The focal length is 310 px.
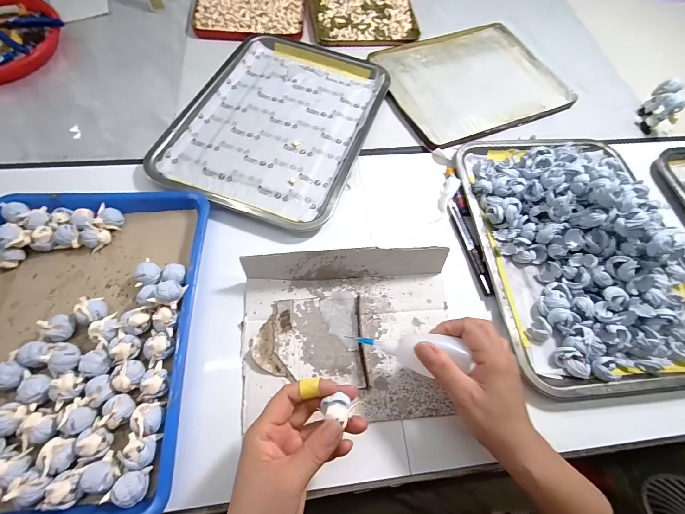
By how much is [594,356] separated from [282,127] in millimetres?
485

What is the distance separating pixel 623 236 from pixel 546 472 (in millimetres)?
266

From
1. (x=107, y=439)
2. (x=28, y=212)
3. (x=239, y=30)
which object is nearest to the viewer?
(x=107, y=439)

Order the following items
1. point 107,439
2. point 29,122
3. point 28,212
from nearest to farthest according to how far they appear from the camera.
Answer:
1. point 107,439
2. point 28,212
3. point 29,122

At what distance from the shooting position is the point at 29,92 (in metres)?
0.475

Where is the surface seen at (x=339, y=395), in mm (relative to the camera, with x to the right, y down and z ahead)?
(-3, 112, 253)

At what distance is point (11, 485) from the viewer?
0.254 m

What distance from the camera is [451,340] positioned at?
292mm

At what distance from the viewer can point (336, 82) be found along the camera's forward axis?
51.5 cm

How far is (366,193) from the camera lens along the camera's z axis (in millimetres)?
431

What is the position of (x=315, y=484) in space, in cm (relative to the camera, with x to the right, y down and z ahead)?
(-2.5, 21.4, 29.3)

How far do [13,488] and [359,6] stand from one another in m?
0.807

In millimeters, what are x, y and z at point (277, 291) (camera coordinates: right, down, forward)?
(-74, 40, 357)

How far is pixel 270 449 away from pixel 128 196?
0.332 meters

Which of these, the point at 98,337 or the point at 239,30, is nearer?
the point at 98,337

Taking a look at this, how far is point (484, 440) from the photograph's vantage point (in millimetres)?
257

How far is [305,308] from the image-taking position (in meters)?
0.351

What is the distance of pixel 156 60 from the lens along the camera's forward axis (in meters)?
0.516

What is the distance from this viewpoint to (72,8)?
0.544m

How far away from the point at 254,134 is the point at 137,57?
26.6 centimetres

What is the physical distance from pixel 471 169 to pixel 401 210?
12.2 cm

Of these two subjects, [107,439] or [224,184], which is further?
[224,184]

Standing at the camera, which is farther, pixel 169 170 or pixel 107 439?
pixel 169 170
